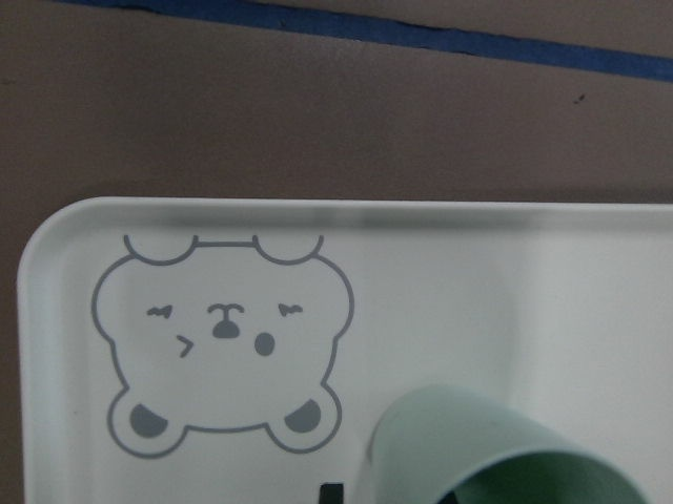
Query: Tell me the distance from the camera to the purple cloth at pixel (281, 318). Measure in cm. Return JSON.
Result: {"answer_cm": null}
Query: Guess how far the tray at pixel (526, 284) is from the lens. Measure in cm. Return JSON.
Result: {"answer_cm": 20.7}
